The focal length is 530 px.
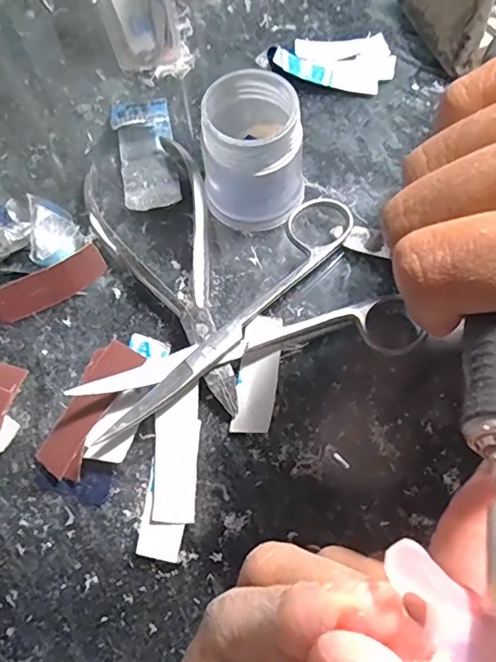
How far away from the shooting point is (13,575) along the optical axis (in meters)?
0.187

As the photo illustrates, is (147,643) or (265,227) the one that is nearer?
(147,643)

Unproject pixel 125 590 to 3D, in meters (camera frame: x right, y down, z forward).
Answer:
(-0.042, 0.090, 0.184)

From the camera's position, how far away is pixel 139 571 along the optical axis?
0.186m

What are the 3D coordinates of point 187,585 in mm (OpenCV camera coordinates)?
(-21, 88, 183)

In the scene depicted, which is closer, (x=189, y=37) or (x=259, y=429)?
(x=259, y=429)

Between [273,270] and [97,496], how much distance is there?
0.375ft

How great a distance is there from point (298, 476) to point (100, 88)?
21.4 cm

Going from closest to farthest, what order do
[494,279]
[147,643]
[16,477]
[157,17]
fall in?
[494,279] → [147,643] → [16,477] → [157,17]

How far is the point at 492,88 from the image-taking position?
12.8 cm

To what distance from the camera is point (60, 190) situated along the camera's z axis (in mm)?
246

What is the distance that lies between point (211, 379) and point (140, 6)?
7.35 inches

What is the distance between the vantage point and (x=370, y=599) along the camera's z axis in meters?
0.084

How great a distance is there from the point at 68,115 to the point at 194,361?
15.2 cm

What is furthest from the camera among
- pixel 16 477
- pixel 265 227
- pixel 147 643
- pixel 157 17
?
pixel 157 17

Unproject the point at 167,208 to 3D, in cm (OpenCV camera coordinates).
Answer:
(-3.6, -5.5, 23.9)

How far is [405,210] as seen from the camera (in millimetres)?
125

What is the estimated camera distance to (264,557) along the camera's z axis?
12.1 centimetres

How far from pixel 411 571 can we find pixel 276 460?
11.4 centimetres

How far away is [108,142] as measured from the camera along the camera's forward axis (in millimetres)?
256

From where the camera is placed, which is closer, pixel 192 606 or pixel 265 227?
pixel 192 606

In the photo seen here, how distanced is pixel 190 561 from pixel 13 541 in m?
0.064

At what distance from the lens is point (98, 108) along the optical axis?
26.5 cm
